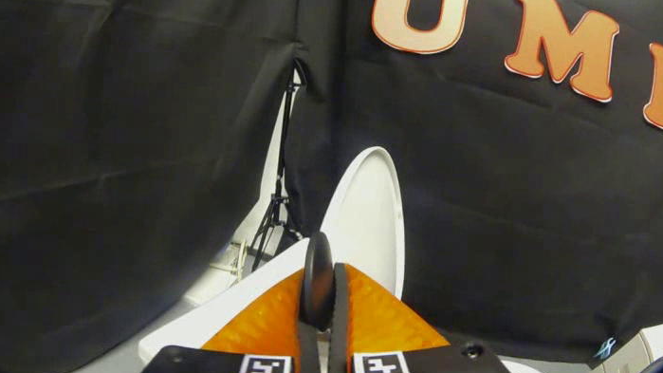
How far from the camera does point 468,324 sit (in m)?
1.00

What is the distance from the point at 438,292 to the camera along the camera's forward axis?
3.334ft

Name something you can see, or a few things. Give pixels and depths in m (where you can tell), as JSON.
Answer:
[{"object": "white toilet lid", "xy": [373, 212]}, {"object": "thin black stand", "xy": [278, 196], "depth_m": 1.176}]

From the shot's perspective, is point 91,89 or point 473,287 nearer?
point 91,89

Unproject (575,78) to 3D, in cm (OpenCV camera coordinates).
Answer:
(70.5, -32.0, 63.2)

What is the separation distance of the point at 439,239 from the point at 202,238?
0.73m

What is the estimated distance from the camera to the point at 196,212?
815mm

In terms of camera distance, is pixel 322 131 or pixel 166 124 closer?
pixel 166 124

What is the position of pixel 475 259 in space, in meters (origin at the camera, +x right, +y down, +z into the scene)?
(0.467, 0.286, 0.919)

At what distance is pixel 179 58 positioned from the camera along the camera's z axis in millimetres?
619

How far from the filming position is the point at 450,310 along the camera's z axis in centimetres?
101.7

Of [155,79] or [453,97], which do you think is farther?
[453,97]

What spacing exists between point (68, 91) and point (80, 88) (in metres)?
0.03

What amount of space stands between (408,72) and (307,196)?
24.94 inches

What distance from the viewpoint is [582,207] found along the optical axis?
723 mm

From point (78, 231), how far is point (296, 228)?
85.3 centimetres

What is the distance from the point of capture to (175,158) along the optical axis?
701mm

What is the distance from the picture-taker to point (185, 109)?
2.247ft
